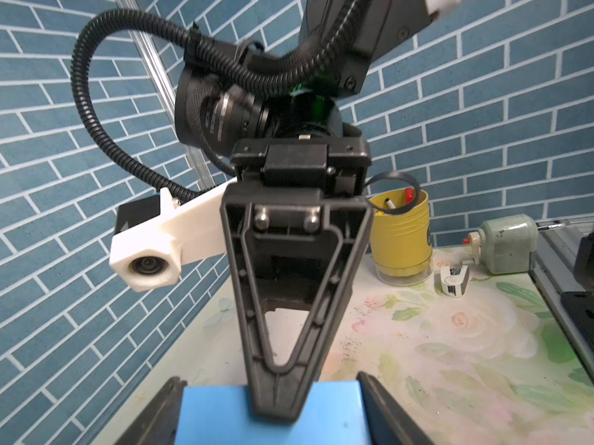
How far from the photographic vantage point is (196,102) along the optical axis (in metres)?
0.149

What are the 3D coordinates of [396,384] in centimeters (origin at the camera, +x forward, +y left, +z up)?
(35.9, -13.9, -21.6)

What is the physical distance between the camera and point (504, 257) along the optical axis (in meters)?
0.472

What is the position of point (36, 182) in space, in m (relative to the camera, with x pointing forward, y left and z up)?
(0.407, 0.472, 0.070)

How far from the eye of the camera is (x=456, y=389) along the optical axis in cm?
33.7

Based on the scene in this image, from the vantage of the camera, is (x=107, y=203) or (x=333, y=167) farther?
(x=107, y=203)

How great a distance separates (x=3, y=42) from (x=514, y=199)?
3.260 ft

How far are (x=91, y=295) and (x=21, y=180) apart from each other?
0.228m

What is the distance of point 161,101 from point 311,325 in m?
0.776

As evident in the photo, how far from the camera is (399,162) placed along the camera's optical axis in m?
0.601

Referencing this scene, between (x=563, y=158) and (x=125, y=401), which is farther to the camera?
(x=563, y=158)

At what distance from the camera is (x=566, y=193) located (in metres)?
0.532

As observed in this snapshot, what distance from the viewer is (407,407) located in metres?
0.330

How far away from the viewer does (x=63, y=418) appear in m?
0.386

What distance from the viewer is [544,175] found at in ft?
1.744

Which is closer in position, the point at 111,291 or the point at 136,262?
the point at 136,262

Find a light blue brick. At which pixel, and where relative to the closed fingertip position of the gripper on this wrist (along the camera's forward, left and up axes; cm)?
(218, 417), offset (-1.3, 1.6, -0.6)

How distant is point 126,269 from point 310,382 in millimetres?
100
